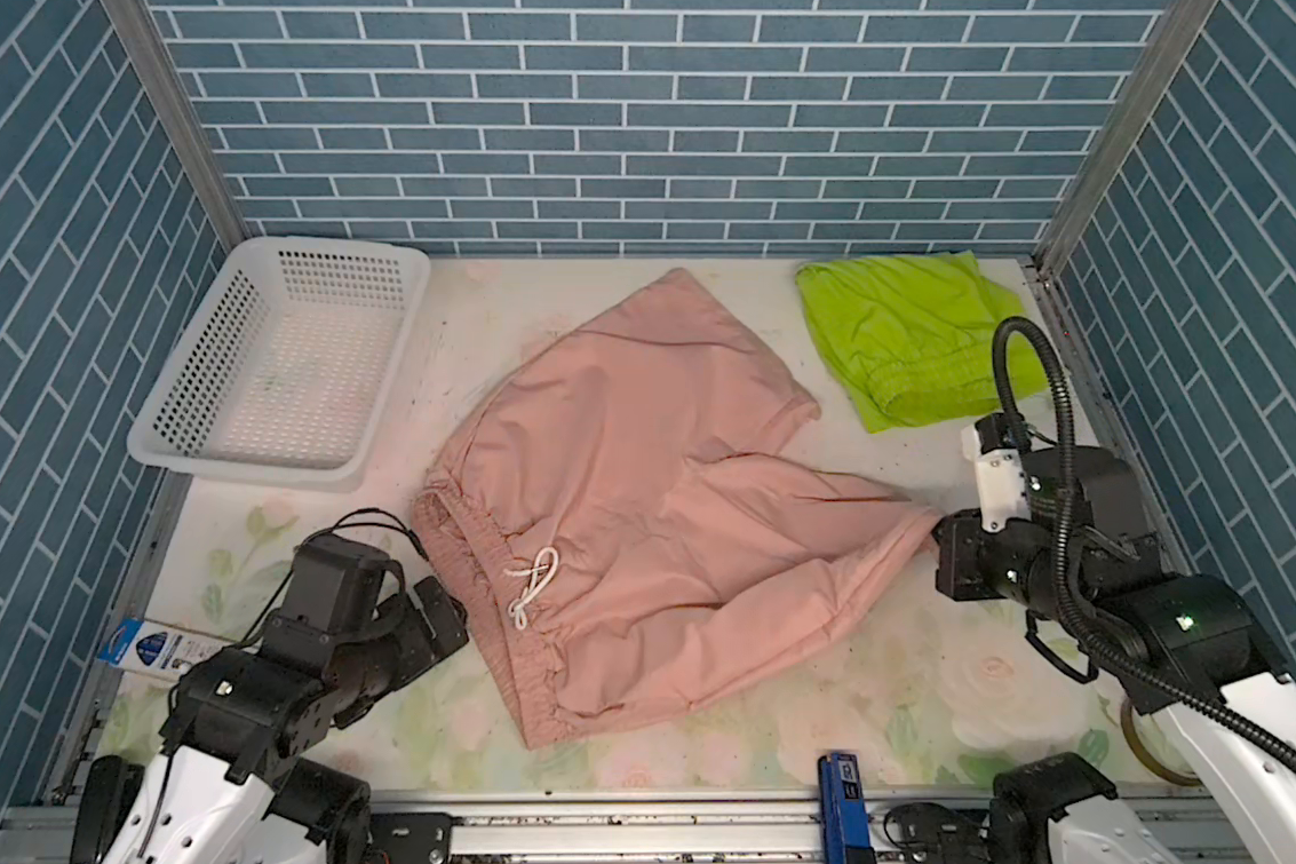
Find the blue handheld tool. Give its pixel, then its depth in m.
(841, 778), 0.765 m
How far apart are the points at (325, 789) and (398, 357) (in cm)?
47.5
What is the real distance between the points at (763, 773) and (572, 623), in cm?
23.2
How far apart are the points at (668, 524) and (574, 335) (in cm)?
31.6
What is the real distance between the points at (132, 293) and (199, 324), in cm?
8.0
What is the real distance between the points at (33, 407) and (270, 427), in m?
0.28
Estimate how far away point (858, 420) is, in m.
1.07
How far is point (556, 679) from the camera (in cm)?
83.2
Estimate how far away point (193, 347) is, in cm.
102.7
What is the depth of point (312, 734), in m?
0.55
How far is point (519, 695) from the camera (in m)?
0.83
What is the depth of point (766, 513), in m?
0.95
